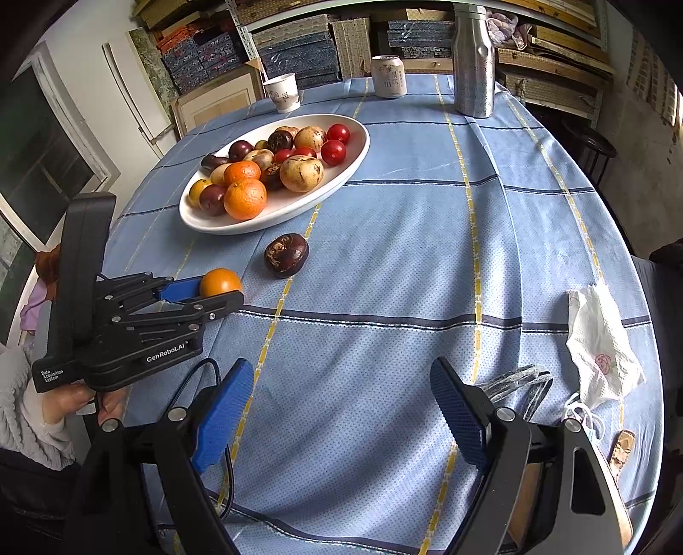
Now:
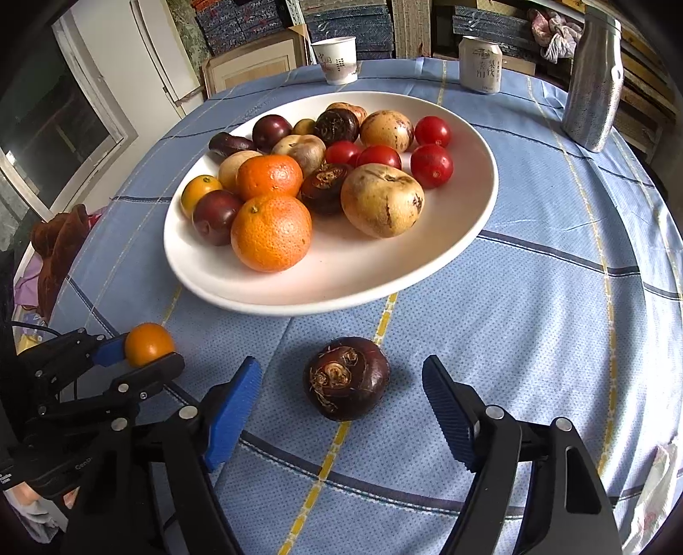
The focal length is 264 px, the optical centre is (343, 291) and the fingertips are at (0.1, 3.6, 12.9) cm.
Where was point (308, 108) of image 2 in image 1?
[264, 133]
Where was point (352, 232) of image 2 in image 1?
[289, 194]
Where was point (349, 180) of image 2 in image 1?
[282, 165]
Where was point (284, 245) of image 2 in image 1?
[252, 199]
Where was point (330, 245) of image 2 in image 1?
[277, 202]
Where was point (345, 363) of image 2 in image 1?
[283, 242]
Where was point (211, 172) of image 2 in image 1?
[205, 178]
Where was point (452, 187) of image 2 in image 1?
[345, 162]
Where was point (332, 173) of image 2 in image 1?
[276, 166]
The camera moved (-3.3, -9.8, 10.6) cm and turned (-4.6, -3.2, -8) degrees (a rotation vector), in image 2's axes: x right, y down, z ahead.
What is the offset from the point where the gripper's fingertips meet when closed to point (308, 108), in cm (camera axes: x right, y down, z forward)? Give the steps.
In image 1: (264, 133)
Lens distortion: too large to triangulate
Estimated depth ~ 23.4 cm
Right of the camera ~ -3.7 cm
Down from the camera ~ -19.8 cm
Offset = (right, down, depth) - fingertips = (-3.7, -19.8, 23.4) - (0.1, 3.6, 12.9) = (-3.8, -23.4, 10.5) cm
If I closed now, would that point be between the fingertips? no
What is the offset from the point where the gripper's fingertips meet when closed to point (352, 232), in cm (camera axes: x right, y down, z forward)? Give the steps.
In image 1: (289, 194)
Lens distortion: too large to triangulate
Estimated depth ~ 16.3 cm
Right of the camera = (x - centre x) * depth / focal length = (352 - 343) * 16.3 / 264 = 0.6 cm
Down from the camera = (y - centre y) * depth / focal length = (232 - 291) * 16.3 / 264 = -3.6 cm
Offset = (right, down, depth) - fingertips = (0.6, -3.6, 16.3) - (0.1, 3.6, 12.9) = (0.5, -7.2, 3.4) cm
If I closed now, would that point be between the fingertips? no
